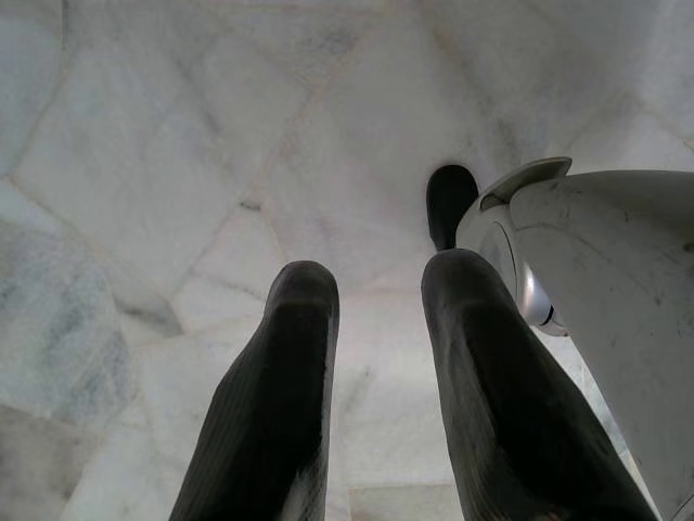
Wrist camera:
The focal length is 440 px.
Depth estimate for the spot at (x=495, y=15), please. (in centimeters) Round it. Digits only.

55

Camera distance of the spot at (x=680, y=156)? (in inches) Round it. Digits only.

22

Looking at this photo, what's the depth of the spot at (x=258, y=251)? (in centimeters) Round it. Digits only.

63

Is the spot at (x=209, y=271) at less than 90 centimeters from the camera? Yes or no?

Yes.

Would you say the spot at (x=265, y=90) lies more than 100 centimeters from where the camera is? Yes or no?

No.

